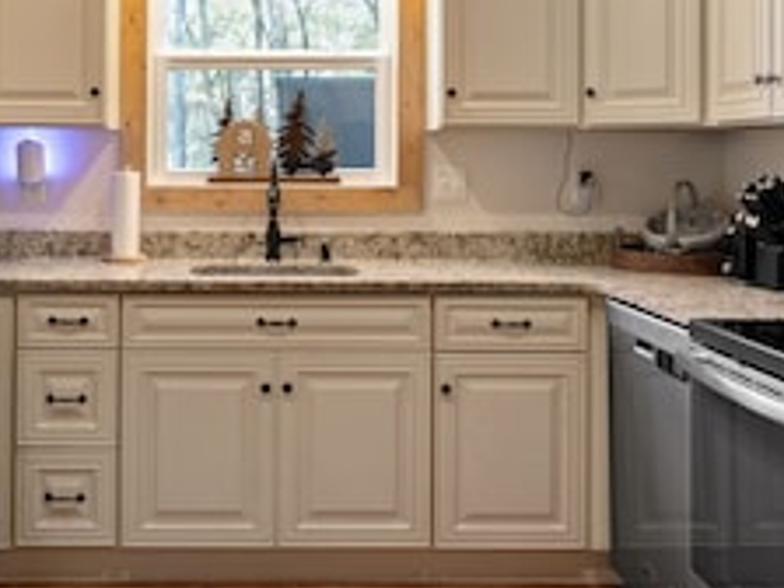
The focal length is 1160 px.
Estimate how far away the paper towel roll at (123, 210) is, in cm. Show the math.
Edge pixels: (125, 168), (125, 262)
Real size ~ 30.4 cm
Apparent size = 262 - 168 = 94 px
Depth = focal length * real size / apparent size = 1160 * 30.4 / 94 = 375.1 cm
